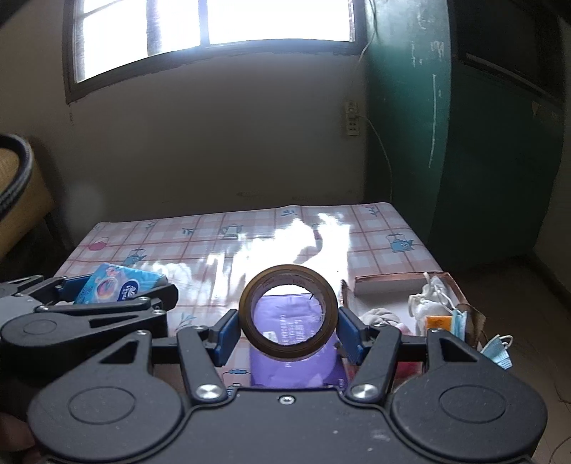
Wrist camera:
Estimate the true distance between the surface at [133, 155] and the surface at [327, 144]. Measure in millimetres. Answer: 899
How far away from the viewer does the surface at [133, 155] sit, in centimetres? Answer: 101.4
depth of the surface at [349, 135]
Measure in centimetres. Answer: 112.9
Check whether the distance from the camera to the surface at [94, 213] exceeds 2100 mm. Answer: No.
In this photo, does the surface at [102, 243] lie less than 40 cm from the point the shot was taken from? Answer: No.
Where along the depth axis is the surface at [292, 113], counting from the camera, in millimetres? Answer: 1043
